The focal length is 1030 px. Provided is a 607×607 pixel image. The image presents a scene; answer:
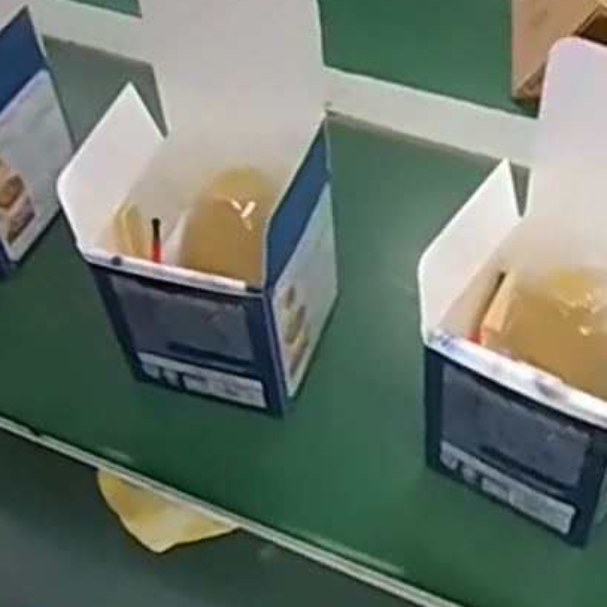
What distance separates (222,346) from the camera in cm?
46.2

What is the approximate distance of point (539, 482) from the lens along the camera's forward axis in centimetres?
42.3

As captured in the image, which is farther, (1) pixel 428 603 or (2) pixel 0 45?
(2) pixel 0 45

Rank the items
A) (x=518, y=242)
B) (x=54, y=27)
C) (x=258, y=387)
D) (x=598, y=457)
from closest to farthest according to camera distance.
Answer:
1. (x=598, y=457)
2. (x=518, y=242)
3. (x=258, y=387)
4. (x=54, y=27)

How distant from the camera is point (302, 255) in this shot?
451 mm

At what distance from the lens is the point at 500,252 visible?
0.43m

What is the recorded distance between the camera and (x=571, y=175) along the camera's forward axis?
398 millimetres

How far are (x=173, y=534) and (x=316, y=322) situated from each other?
0.12 m

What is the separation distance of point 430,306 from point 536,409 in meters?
0.06

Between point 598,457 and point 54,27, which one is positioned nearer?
point 598,457

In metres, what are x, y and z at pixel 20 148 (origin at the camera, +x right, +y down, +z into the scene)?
(-0.141, -0.077, 0.520)

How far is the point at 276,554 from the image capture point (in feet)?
1.48

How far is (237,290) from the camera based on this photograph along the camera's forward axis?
41.8 cm

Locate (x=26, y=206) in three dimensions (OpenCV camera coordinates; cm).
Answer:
(-14.3, -5.0, 53.9)

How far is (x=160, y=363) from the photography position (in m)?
0.49

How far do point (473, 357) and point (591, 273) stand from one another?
0.199 feet

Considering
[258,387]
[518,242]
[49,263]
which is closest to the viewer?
[518,242]

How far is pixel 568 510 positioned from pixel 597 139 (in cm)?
15.4

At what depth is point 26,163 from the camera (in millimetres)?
530

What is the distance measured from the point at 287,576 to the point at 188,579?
0.04 m

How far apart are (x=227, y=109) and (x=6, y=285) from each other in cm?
18.1

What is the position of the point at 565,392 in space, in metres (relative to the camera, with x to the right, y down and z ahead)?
(0.097, 0.033, 0.378)

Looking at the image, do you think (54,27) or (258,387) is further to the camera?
(54,27)
